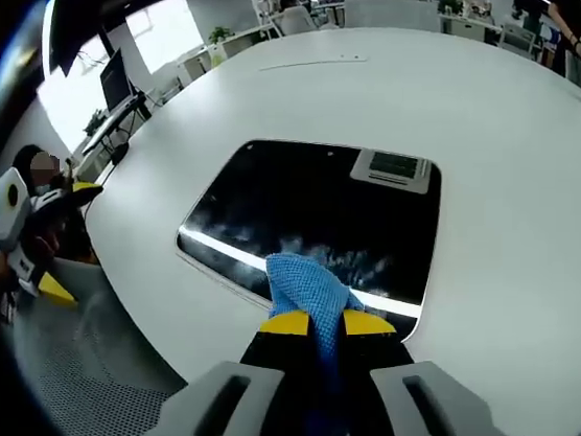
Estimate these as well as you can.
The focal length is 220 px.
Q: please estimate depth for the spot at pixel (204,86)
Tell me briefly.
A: Approximately 62.2 centimetres.
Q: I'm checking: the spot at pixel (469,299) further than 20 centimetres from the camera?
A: no
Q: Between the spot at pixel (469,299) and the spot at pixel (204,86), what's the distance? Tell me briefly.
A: My estimate is 84.5 centimetres.
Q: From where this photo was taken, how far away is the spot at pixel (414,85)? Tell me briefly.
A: About 26.6 centimetres from the camera.
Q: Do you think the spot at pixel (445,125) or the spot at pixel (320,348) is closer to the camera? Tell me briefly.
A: The spot at pixel (320,348) is in front.
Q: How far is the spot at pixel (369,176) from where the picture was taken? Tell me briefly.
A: It's 18.0 centimetres away.
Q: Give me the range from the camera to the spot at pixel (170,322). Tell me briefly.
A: Estimated at 16.5 centimetres.
